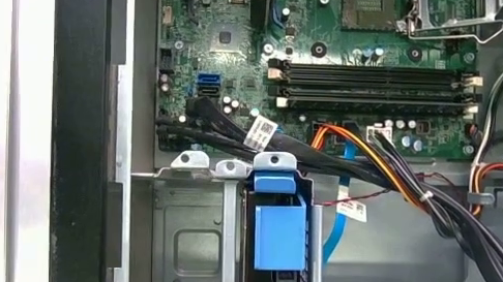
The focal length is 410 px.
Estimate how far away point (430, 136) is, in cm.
31.7
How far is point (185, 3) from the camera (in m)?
0.31
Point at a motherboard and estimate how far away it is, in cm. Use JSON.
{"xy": [284, 24], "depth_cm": 31.1}
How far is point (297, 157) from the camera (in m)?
0.24
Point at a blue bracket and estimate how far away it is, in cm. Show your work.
Position in the image: (279, 223)
Edges: (279, 170), (281, 269)
Size in the image = sqrt((281 - 279)^2 + (269 - 170)^2) = 99 px
Real size: about 4.1 cm
Depth = focal length * real size / size in the image = 410 * 4.1 / 99 = 17.0 cm
